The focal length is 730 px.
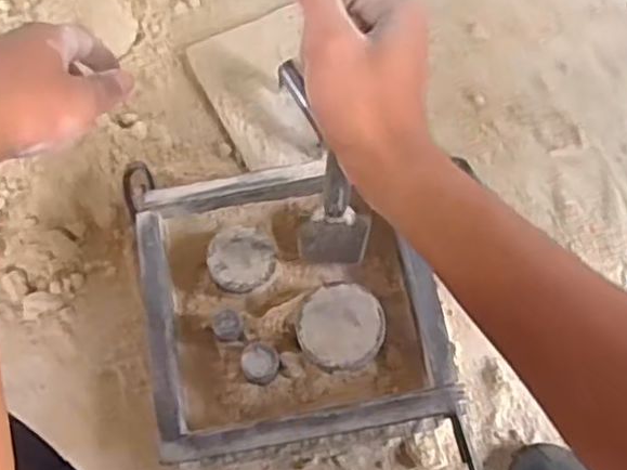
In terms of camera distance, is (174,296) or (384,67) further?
(174,296)

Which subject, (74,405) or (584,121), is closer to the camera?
(74,405)

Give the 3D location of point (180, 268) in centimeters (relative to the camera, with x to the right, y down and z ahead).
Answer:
(-12.0, 3.0, 65.4)

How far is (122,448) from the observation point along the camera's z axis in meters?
0.684

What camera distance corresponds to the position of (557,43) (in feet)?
2.784

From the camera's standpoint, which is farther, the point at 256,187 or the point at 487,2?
the point at 487,2

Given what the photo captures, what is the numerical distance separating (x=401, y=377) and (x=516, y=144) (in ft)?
1.048

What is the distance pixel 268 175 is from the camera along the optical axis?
2.135ft

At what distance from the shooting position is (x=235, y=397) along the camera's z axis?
61.3cm

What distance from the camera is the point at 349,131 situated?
34.8cm

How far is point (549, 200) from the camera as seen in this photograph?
0.775 m

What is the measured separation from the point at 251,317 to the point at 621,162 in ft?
1.467

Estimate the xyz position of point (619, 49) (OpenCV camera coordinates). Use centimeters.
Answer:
(34.9, -21.2, 84.4)

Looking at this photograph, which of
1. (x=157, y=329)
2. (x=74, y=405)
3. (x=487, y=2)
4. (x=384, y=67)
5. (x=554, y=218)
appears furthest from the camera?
(x=487, y=2)

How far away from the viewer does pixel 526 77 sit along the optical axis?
833mm

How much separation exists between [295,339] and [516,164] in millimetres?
332

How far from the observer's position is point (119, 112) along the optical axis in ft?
2.561

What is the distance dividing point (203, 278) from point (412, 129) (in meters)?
0.343

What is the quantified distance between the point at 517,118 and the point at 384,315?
1.025ft

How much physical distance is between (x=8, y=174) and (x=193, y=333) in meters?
0.287

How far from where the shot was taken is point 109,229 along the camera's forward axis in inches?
29.84

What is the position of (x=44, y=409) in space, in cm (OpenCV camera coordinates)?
(-26.2, 17.0, 70.4)

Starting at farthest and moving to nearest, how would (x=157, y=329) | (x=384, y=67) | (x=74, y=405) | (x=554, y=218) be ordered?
1. (x=554, y=218)
2. (x=74, y=405)
3. (x=157, y=329)
4. (x=384, y=67)
